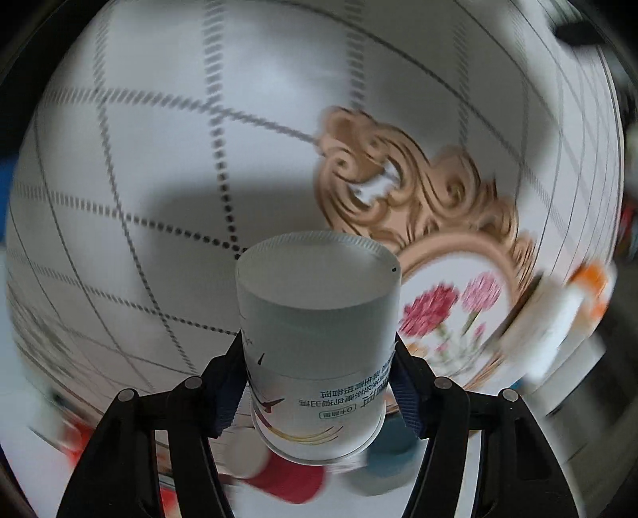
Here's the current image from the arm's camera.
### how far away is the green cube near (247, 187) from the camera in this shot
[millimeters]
I can't see the green cube here.

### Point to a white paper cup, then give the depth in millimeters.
(314, 334), 68 mm

